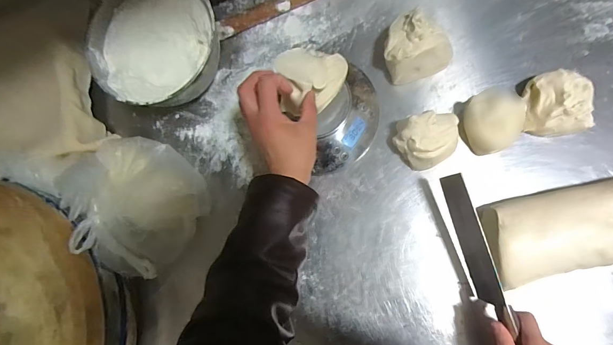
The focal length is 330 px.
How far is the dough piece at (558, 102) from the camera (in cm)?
48.3
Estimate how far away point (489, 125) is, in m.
0.47
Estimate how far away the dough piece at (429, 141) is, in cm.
49.6
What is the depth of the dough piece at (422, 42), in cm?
50.1
